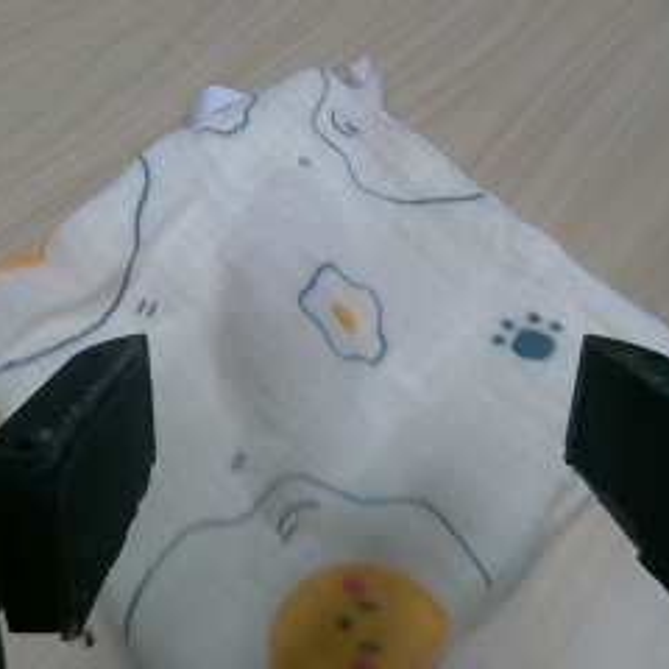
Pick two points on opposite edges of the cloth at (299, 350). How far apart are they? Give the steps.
Actual size: about 14.8 cm
Endpoints: (152, 149), (485, 603)
Size in pixels = sqrt((485 - 152)^2 + (603 - 149)^2) = 563 px
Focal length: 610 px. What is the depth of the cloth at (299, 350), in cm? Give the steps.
Distance = focal length * actual size / size in pixels = 610 * 14.8 / 563 = 16.0 cm
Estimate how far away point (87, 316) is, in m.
0.159
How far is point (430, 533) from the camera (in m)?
0.136
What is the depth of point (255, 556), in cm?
13.2
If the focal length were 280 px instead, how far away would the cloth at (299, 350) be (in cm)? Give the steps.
Distance = focal length * actual size / size in pixels = 280 * 14.8 / 563 = 7.4 cm
